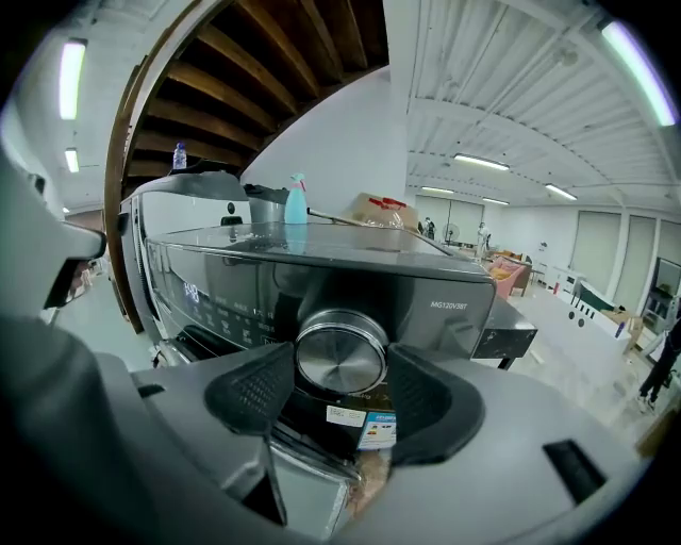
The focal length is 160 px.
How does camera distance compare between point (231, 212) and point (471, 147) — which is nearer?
point (231, 212)

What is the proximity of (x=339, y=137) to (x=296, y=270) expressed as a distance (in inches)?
69.10

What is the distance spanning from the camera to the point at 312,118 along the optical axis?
1253 mm

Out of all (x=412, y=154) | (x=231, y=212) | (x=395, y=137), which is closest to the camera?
(x=231, y=212)

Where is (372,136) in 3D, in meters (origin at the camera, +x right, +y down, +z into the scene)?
(0.306, -1.289, 1.315)

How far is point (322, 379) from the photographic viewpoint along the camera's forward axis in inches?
3.72

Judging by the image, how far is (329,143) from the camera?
1352 millimetres

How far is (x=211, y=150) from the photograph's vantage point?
42.33 inches

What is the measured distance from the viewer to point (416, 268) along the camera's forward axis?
105 millimetres

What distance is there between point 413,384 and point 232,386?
7.7cm

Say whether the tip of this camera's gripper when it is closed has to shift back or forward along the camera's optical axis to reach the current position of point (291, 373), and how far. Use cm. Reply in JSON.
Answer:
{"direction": "back", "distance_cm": 2.2}

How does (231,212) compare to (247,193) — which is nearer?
(231,212)

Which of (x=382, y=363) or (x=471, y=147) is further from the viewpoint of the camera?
(x=471, y=147)

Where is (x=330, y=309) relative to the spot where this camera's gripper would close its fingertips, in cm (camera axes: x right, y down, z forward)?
(-0.1, -2.4, 0.5)

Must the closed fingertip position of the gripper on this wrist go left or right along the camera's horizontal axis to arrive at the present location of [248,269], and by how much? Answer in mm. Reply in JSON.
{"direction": "left", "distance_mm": 59}

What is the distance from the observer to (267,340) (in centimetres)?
12.8

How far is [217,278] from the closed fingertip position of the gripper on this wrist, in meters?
0.11

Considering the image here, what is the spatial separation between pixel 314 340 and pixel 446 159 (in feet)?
14.84

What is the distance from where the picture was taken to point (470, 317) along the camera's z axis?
89mm

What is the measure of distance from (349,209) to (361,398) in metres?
1.60

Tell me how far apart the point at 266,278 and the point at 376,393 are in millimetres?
137

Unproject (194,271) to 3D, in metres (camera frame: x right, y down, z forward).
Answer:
(-0.154, 0.004, 0.134)

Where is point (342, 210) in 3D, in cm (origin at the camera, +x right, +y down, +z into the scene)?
(0.3, -59.2, 160.1)

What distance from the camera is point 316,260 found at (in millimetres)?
112

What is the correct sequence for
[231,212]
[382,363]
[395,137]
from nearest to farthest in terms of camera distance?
[382,363], [231,212], [395,137]

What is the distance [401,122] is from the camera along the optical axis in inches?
52.67

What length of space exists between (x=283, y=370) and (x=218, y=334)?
0.12 m
